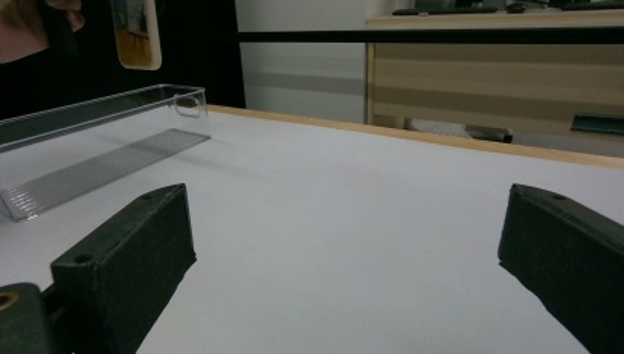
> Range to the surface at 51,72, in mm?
Its depth is about 1041 millimetres.
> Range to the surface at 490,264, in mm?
Its depth is about 232 millimetres.
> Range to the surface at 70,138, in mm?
Its depth is about 344 millimetres.
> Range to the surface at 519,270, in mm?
Its depth is about 88 millimetres.
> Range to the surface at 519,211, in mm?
Its depth is about 87 millimetres.
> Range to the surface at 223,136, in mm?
Its depth is about 511 millimetres.
